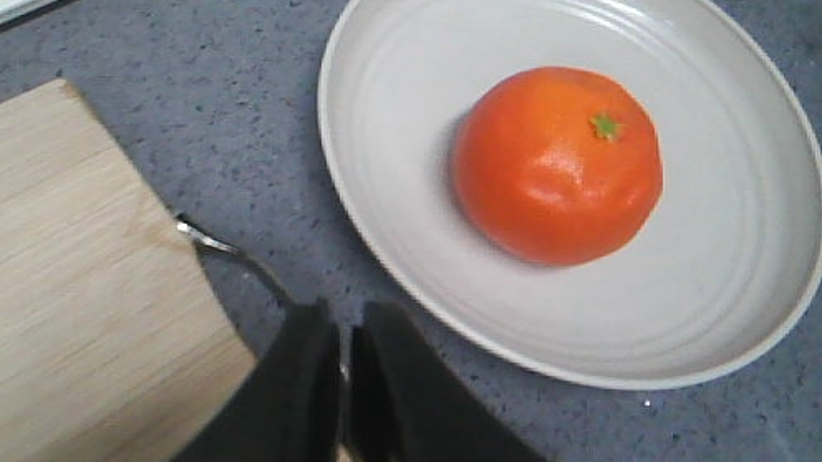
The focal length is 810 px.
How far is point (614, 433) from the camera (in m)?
0.28
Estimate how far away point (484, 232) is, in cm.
29.2
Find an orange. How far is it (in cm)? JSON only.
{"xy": [556, 158], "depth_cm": 26.5}
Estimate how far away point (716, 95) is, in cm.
35.6
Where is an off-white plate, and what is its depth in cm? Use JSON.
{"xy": [711, 285], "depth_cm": 31.4}
